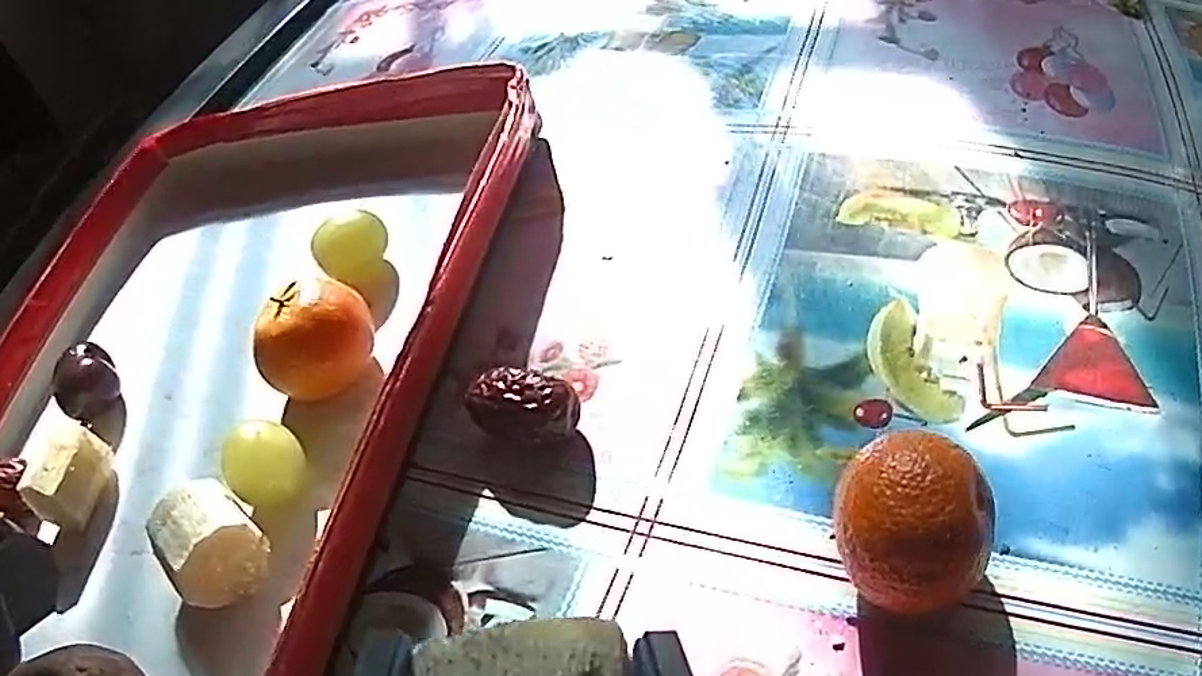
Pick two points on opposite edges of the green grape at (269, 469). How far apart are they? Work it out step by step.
Actual size ≈ 2.5 cm
Edge pixels: (231, 431), (295, 495)
Size in pixels = √((295 − 231)² + (495 − 431)²) = 91 px
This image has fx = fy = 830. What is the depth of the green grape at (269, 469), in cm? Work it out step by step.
Depth = focal length × actual size / size in pixels = 830 × 2.5 / 91 = 22.8 cm
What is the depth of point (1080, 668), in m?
0.14
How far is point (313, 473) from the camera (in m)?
0.23
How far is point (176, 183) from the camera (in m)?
0.35
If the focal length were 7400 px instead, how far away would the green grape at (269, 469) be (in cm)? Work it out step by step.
Depth = focal length × actual size / size in pixels = 7400 × 2.5 / 91 = 203.3 cm
